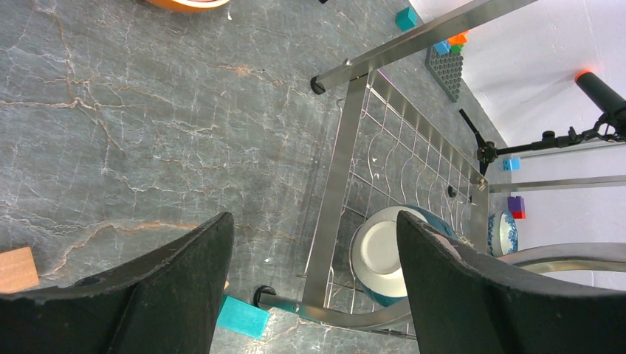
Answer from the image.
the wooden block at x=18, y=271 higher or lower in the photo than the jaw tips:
Lower
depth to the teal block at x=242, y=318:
0.278m
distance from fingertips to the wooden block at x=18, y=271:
0.182m
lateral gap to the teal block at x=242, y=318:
Left: 0.064m
